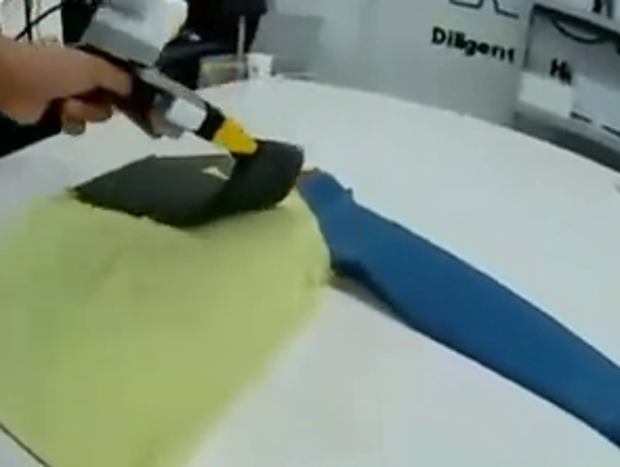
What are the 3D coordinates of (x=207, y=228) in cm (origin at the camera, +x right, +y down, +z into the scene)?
(-9.9, -0.6, 42.5)

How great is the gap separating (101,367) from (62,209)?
0.905ft

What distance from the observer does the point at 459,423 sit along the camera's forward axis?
24.7cm

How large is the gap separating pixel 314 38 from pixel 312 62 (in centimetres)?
13.7

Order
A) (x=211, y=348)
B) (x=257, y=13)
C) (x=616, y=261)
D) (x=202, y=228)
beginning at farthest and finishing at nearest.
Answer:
(x=257, y=13), (x=616, y=261), (x=202, y=228), (x=211, y=348)

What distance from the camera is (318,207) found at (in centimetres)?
47.9

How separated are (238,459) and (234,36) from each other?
9.444ft

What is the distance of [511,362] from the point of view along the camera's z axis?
29.7 centimetres

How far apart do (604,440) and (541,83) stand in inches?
80.00

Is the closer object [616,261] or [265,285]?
[265,285]

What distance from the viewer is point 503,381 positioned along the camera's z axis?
283 mm

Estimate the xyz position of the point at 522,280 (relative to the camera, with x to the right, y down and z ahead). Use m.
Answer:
(0.211, 0.037, 0.405)

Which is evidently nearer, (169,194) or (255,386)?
(255,386)

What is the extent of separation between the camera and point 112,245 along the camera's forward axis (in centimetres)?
39.5

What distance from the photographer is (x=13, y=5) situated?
4502 millimetres

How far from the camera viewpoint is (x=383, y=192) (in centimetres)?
54.8

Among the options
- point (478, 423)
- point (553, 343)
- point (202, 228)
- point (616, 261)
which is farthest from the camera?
point (616, 261)

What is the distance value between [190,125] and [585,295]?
1.335 feet

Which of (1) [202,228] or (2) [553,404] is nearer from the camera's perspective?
(2) [553,404]

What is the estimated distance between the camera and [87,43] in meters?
0.294

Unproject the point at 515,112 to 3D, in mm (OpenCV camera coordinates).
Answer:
(1003, -632, 1968)

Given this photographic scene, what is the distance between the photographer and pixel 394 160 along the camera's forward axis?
662mm

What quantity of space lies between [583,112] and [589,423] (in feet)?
7.298
